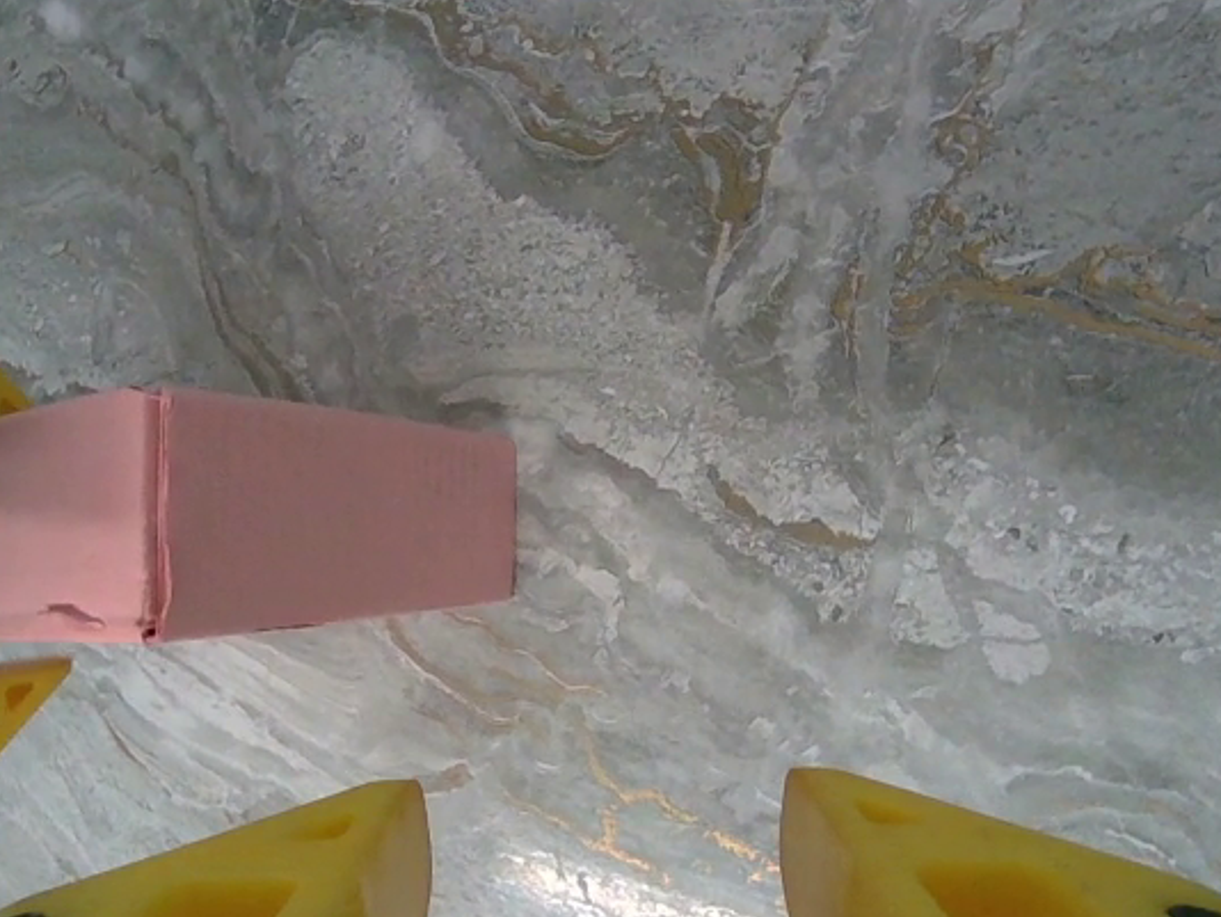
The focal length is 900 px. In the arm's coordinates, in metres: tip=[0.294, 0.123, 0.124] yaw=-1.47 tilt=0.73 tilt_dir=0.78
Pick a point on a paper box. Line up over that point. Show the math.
Paper box: at (296, 511)
Spot straight below the gripper: (855, 690)
Error right in the image ≈ -0.084 m
Error up in the image ≈ 0.038 m
Image right, in the arm's axes = (cos(yaw), sin(yaw)) = (cos(-1.47), sin(-1.47)) = (0.101, -0.995)
Image up, in the arm's axes = (-sin(yaw), cos(yaw)) = (0.995, 0.101)
Move = error right × image right + error up × image up = -0.084 × (0.101, -0.995) + 0.038 × (0.995, 0.101) = (0.029, 0.087) m
New position = tip + move = (0.294, 0.123) + (0.029, 0.087) = (0.323, 0.210) m
Length of the move = √(0.029² + 0.087²) = 0.092 m
Lined up already (within 0.02 m)? 0.092 ≥ 0.02, so no
